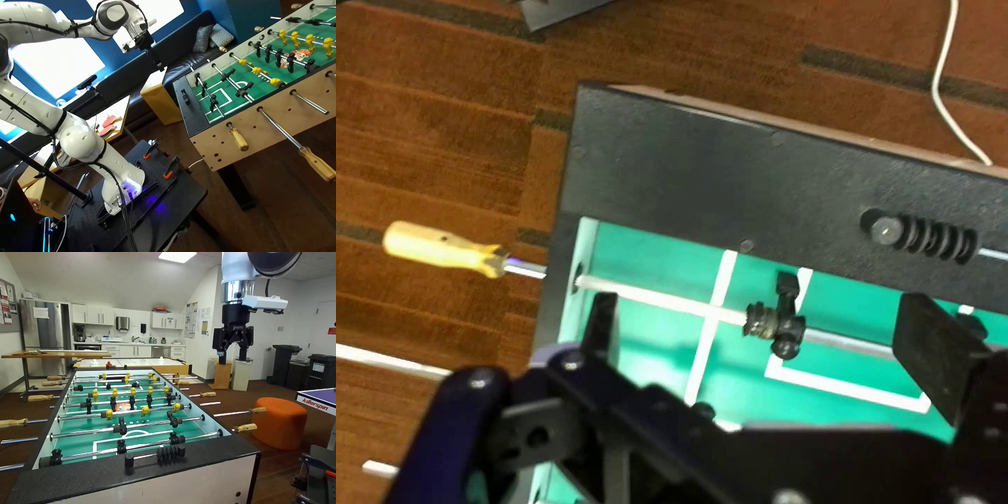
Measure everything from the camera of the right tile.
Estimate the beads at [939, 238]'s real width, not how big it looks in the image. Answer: 2.9 cm.
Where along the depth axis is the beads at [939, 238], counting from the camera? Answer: 44.2 cm.
